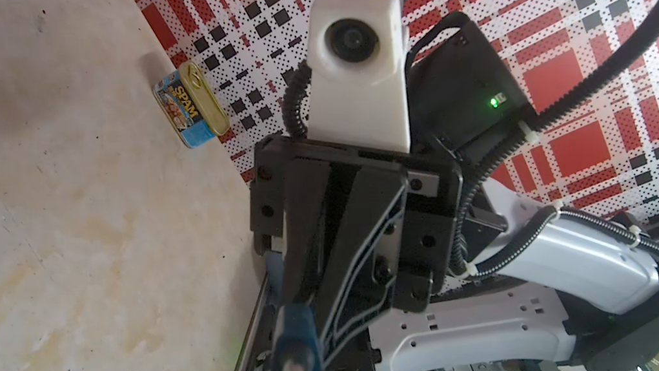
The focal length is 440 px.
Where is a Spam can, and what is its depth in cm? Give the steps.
Position in the image: (185, 95)
Opposite edges: (168, 117), (213, 93)
Apparent span = √((213 - 168)² + (117 - 93)²) = 51 px
Physical span ≈ 6.6 cm
Distance = focal length × physical span / apparent span = 440 × 6.6 / 51 = 56.9 cm
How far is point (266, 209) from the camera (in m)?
0.23
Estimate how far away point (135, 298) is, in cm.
40.6
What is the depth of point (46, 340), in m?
0.32
